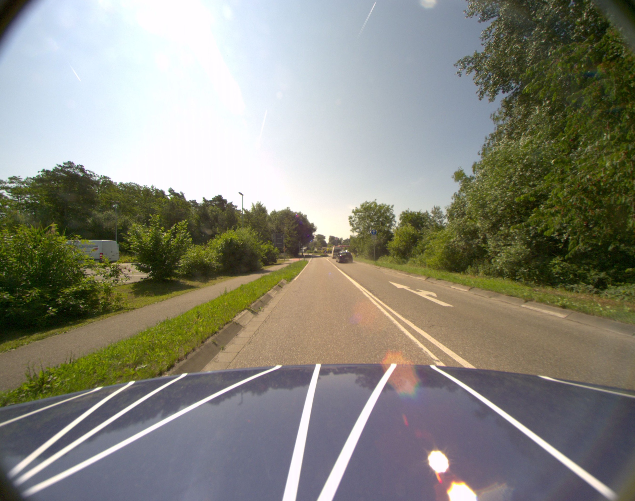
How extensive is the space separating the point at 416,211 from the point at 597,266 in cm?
3294

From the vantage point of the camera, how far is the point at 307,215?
236ft

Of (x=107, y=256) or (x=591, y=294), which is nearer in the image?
(x=591, y=294)

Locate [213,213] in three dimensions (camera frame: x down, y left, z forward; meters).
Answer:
(-10.75, 28.35, 60.28)

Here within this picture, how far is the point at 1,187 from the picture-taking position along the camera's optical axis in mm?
53281

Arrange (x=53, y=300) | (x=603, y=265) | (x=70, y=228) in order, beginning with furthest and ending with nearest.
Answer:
(x=70, y=228)
(x=603, y=265)
(x=53, y=300)

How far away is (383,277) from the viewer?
42.4 ft

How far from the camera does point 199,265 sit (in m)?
14.8

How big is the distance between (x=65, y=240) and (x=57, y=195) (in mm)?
61922

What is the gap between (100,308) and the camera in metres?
7.12

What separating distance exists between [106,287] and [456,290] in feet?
40.4

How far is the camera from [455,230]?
1302cm

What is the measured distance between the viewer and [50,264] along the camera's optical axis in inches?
250

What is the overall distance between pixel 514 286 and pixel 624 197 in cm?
481

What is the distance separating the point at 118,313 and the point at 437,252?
51.3 feet

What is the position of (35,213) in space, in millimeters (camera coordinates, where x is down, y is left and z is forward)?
(-7987, 57682, 45344)

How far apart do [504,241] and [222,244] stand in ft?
59.7

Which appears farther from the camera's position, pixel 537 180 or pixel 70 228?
pixel 70 228

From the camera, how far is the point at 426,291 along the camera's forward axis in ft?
27.8

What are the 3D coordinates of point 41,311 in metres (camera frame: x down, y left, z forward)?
(1.42, 6.70, 5.39)

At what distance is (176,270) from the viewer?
1205 cm

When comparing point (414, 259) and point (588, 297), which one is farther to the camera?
point (414, 259)

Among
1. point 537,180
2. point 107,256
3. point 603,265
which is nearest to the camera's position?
point 603,265
